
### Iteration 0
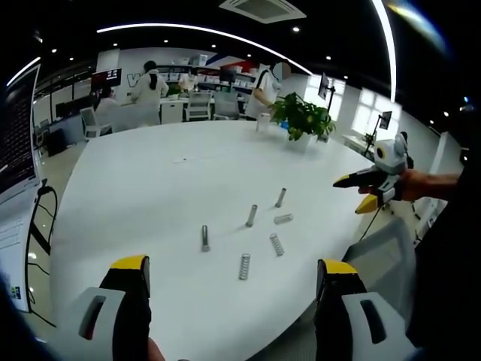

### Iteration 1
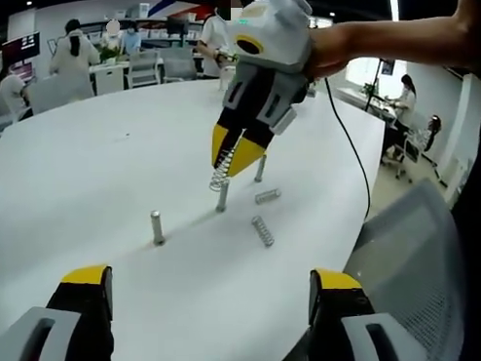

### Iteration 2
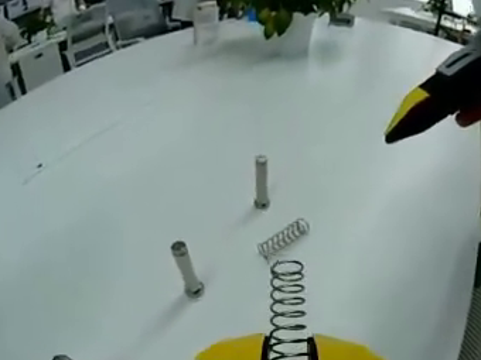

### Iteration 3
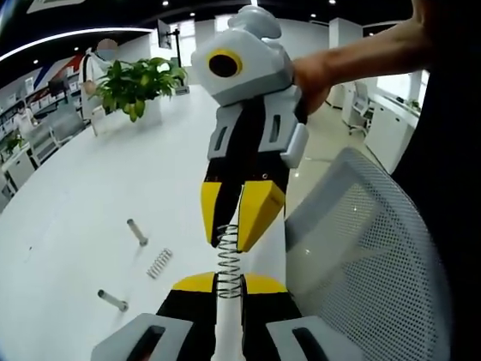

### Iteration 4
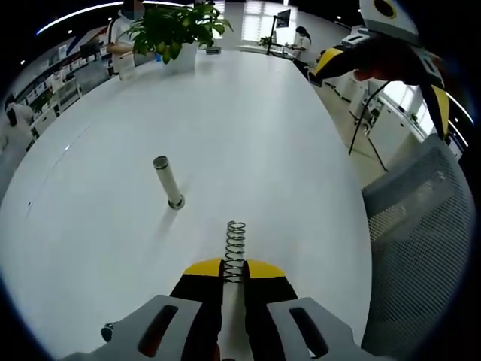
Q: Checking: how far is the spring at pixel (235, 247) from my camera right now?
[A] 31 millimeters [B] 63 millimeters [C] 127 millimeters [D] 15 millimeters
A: [C]
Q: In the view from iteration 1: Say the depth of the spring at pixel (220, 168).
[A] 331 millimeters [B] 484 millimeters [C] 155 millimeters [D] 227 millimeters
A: [D]
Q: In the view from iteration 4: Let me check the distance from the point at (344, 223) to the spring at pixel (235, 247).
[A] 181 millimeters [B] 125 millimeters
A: [B]
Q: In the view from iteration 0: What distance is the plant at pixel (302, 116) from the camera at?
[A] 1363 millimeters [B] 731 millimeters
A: [B]
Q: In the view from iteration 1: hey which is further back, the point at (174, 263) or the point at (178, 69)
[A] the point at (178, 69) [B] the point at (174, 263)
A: [A]
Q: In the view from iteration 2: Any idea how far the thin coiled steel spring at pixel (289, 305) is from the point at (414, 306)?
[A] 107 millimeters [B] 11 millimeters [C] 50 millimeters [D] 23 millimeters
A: [A]
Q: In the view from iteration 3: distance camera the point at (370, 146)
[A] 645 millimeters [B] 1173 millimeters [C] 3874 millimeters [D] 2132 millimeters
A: [D]
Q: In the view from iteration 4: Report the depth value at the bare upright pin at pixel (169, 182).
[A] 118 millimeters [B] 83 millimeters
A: [A]
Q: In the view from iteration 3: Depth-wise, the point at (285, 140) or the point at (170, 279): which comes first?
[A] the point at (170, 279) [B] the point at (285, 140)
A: [B]
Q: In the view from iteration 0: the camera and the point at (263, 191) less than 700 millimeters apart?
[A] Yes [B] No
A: [A]
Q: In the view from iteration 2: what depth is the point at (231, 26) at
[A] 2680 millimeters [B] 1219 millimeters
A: [B]
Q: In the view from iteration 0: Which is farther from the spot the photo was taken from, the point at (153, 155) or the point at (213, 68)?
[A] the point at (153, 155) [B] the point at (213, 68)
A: [B]
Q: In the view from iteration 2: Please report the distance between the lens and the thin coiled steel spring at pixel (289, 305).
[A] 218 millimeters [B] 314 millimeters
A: [A]
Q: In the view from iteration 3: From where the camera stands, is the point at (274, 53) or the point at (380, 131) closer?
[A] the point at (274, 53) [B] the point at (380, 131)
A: [A]
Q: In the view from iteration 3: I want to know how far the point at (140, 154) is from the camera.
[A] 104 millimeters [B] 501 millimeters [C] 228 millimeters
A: [B]
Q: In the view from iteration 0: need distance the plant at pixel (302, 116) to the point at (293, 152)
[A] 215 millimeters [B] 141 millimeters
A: [A]
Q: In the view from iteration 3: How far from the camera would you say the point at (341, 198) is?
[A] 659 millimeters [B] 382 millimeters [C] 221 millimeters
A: [C]
